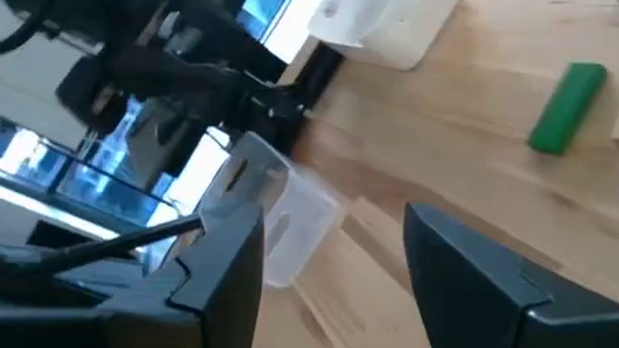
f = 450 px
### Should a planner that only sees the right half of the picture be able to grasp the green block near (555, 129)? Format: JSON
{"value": "yes"}

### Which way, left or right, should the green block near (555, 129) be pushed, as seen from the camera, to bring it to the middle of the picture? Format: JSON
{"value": "left"}

